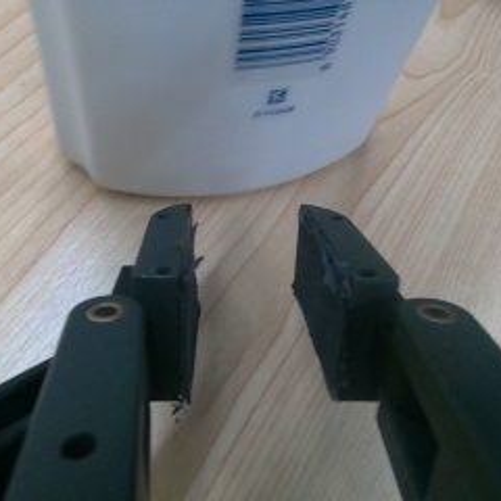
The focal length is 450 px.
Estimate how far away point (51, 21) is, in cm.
9.0
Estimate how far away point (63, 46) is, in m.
0.09
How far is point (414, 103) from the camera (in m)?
0.16
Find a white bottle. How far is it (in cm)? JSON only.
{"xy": [218, 94], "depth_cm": 10.2}
